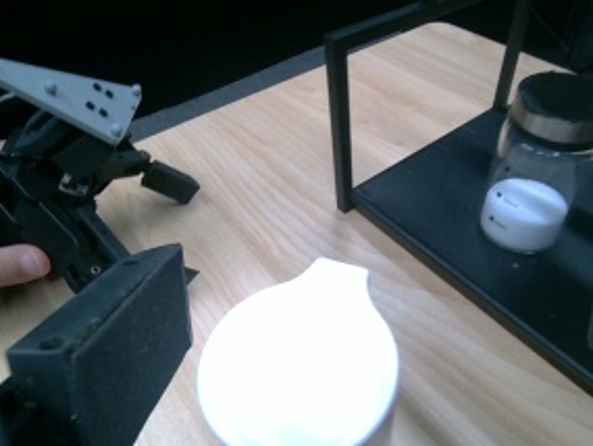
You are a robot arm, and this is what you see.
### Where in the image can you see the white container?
column 296, row 380

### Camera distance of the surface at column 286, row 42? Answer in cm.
158.7 centimeters

